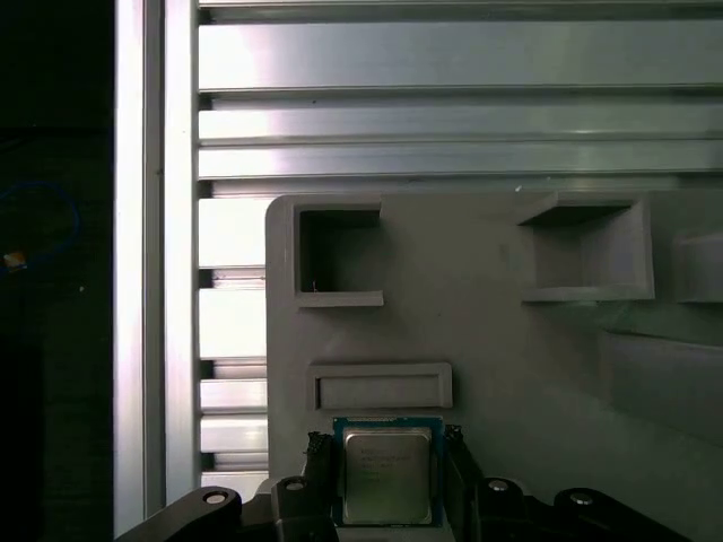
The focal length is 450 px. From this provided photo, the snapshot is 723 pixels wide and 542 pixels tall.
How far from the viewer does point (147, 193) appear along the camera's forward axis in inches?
7.85

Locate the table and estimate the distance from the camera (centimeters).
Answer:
(452, 113), 20.2 centimeters

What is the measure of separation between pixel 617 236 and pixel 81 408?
1.188 m

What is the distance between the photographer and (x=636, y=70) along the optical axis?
0.666ft

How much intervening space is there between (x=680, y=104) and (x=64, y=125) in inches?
49.25

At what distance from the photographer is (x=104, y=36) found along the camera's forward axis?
3.516 ft

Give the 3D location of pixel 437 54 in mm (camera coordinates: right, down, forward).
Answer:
(34, -101, 202)

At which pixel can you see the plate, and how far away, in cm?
(531, 361), 19.0 cm

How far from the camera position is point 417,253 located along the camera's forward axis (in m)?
0.191

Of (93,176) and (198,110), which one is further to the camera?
(93,176)

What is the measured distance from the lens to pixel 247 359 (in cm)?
19.6

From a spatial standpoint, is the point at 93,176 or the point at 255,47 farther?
the point at 93,176

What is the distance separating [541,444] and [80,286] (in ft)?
3.734

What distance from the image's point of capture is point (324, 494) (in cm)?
11.3

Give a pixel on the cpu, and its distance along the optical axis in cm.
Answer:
(386,475), 14.7 cm

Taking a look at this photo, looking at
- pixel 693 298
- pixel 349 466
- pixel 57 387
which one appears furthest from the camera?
pixel 57 387

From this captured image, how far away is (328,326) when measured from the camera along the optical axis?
189 mm

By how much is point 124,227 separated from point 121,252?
11mm

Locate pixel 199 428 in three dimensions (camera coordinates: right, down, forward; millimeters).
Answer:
(-71, 67, 195)

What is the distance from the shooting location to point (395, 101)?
0.666 ft
